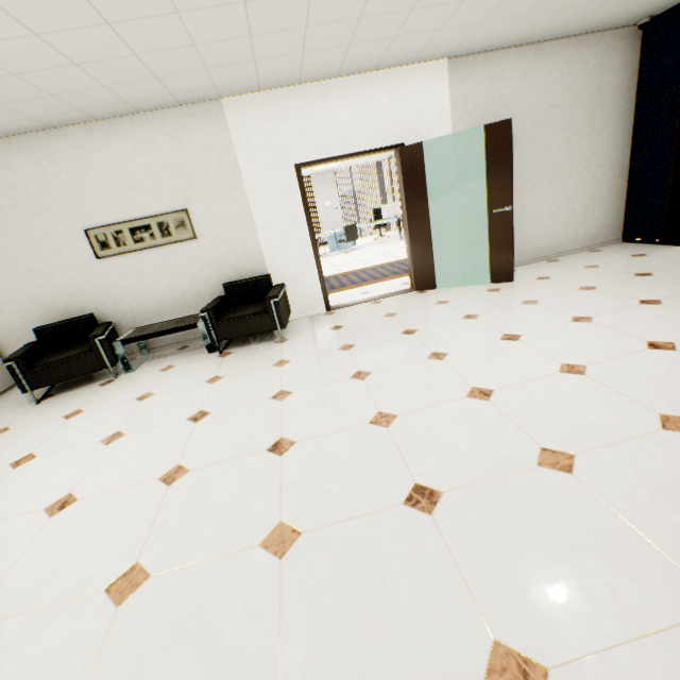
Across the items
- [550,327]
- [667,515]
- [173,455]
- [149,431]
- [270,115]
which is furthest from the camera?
[270,115]

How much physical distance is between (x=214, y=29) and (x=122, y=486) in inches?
142

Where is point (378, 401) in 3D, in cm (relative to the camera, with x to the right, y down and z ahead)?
(31, 48, 270)

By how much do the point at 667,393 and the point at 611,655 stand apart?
172 cm

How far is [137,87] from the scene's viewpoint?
11.5 ft

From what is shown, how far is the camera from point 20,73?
2850 millimetres

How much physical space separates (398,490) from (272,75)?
4.52 meters

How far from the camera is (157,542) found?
1.83 meters

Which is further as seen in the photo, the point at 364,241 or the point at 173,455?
the point at 364,241

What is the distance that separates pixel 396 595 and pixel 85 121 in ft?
18.5

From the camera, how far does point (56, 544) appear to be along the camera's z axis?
1958mm

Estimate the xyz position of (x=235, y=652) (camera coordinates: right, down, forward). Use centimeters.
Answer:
(-39, 118, 128)

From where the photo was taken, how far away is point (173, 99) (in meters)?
3.99

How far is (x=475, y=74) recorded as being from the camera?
463cm

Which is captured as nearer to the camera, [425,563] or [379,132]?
[425,563]

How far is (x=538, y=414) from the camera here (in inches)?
85.9

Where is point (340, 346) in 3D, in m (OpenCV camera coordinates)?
(0.01, 0.08, 3.90)

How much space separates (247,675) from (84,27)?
3957 mm

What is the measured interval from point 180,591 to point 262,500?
21.4 inches

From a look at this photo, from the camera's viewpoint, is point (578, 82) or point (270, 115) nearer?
point (270, 115)

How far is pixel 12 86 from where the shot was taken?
3.01 meters

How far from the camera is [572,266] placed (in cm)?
507

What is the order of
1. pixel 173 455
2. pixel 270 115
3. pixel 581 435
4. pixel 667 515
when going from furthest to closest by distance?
1. pixel 270 115
2. pixel 173 455
3. pixel 581 435
4. pixel 667 515
